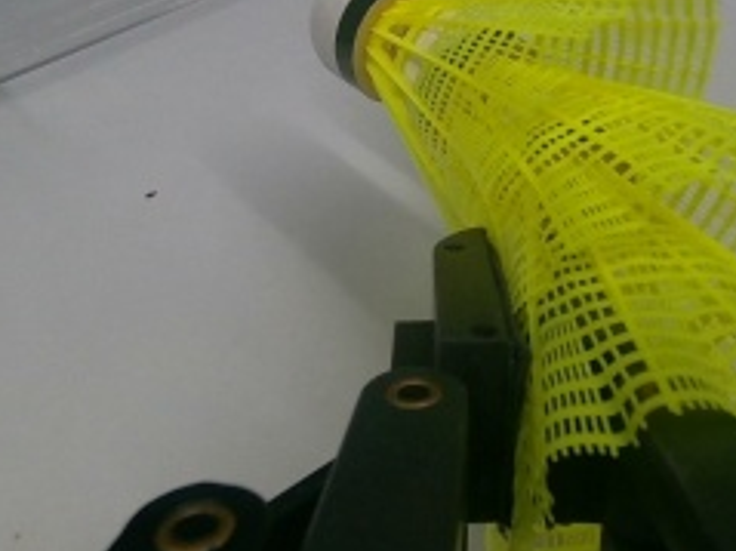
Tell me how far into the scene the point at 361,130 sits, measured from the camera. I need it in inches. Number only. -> 7.6
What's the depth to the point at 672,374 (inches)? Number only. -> 2.7
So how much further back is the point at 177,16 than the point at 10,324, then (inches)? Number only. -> 2.7
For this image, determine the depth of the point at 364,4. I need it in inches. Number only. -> 5.0
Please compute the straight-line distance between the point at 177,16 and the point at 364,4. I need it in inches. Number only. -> 4.8
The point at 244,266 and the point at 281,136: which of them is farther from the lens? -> point at 281,136
